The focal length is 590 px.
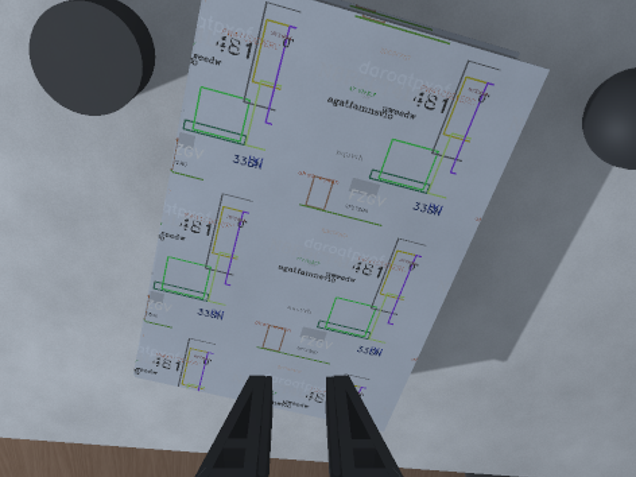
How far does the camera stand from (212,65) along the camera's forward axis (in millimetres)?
209

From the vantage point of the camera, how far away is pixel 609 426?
33.7cm

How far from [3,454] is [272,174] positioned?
1347 mm

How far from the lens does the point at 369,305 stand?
0.257m

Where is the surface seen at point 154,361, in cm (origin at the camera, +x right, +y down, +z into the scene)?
(-7.6, 5.7, 27.0)

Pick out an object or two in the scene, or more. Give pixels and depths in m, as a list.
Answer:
- cap (92, 54): 0.220 m
- book (321, 193): 0.232 m

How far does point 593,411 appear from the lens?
332 millimetres

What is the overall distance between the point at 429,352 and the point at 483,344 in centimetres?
2.8

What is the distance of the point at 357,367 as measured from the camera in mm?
272

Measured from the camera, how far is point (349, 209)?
0.235 metres

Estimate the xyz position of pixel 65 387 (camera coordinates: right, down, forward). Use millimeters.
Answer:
(-140, 83, 322)

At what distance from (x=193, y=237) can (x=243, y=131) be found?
5.1cm

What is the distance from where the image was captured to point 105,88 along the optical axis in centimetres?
22.6

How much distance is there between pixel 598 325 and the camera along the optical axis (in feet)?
1.000

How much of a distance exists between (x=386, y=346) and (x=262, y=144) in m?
0.109
